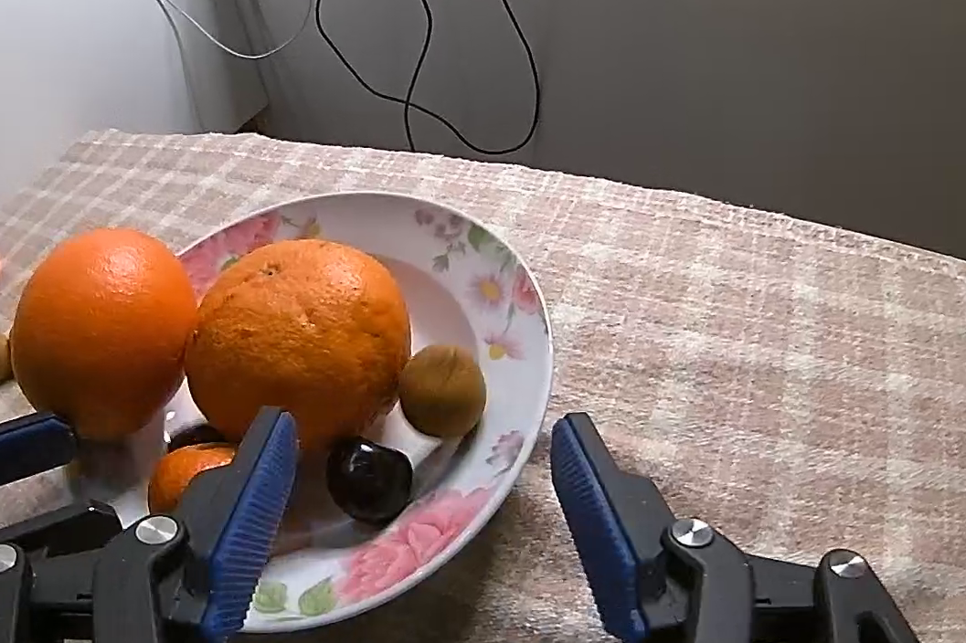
From where the camera sits, is the small orange fruit near (174, 470) farther or closer than the flowered plate near (468, 289)?
closer
Does the brown rough kiwi-like fruit near (442, 388) come in narrower than 2 inches?
yes
Is the brown rough kiwi-like fruit near (442, 388) on the right-hand or left-hand side of the small orange fruit near (174, 470) in this picture?
right
Given that the small orange fruit near (174, 470) won't move, must the flowered plate near (468, 289) go left or right to reach it?
left
If someone slid the brown rough kiwi-like fruit near (442, 388) over to the flowered plate near (468, 289), would it travel up or down in the frame?
up
relative to the small orange fruit near (174, 470), is the flowered plate near (468, 289) down or up in the photo
up
